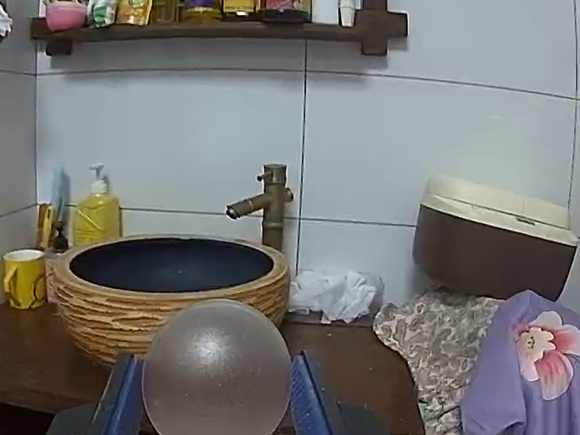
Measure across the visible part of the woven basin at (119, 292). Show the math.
Real size ≈ 36.6 cm
Edge pixels: (60, 313), (286, 262)
Size in the image = √((286 − 60)² + (313 − 262)²) = 232 px
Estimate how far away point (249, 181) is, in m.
1.057
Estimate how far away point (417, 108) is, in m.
0.966
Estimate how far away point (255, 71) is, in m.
1.010
